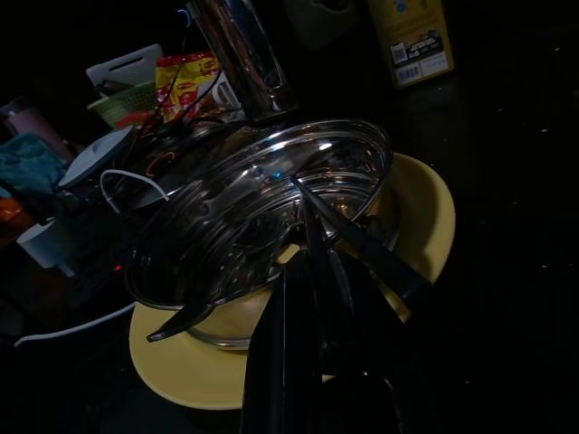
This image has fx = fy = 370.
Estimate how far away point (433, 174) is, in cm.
21.3
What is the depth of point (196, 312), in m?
0.15
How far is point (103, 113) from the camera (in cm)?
92.3
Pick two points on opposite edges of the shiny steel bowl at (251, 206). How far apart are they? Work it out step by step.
Physical size ≈ 15.8 cm
Endpoints: (132, 291), (368, 123)
Size in the image = √((368 − 132)² + (291 − 123)²) = 290 px
